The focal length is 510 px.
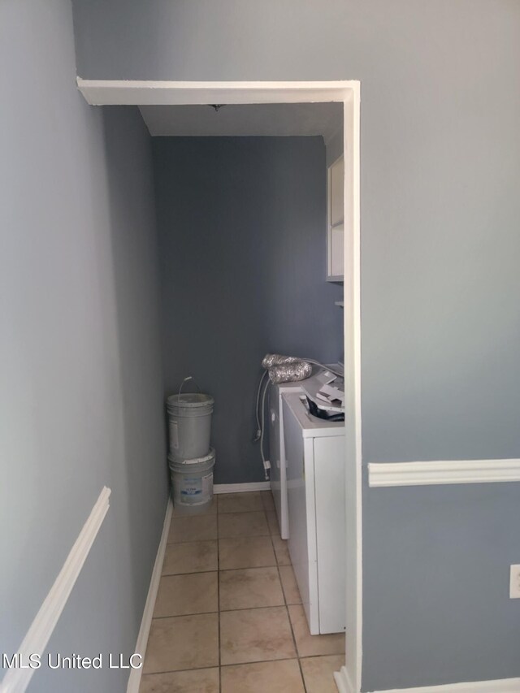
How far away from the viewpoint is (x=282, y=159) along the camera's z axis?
10.4 ft

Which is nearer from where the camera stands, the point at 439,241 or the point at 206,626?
the point at 439,241

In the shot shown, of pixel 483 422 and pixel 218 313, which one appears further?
pixel 218 313

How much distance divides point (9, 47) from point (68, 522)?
0.97 metres

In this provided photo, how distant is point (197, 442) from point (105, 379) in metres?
1.59

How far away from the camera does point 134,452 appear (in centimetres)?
203

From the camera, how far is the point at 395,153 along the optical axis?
4.84 feet

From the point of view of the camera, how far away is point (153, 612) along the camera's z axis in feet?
7.23

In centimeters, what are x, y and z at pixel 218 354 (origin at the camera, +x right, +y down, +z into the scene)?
(-27, 5, 329)

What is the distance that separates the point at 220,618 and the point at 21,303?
178cm

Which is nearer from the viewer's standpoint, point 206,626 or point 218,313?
point 206,626

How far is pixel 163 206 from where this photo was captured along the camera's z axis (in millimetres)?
3143

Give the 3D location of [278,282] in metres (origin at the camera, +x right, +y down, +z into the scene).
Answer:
(0.12, -0.41, 3.25)

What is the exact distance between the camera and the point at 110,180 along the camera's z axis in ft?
5.78

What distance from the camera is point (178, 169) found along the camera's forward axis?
3117 millimetres

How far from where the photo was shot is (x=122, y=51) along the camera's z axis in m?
1.37

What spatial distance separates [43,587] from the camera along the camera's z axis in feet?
3.20

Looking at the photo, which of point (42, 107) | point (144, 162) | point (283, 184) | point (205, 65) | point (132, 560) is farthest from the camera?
point (283, 184)

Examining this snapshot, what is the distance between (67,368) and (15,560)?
1.52 feet

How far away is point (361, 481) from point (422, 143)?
1032mm

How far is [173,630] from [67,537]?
122cm

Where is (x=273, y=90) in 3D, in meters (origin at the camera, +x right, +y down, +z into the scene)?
(0.04, -0.71, 1.40)

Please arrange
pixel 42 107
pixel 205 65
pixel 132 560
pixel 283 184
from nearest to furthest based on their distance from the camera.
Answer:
pixel 42 107 → pixel 205 65 → pixel 132 560 → pixel 283 184
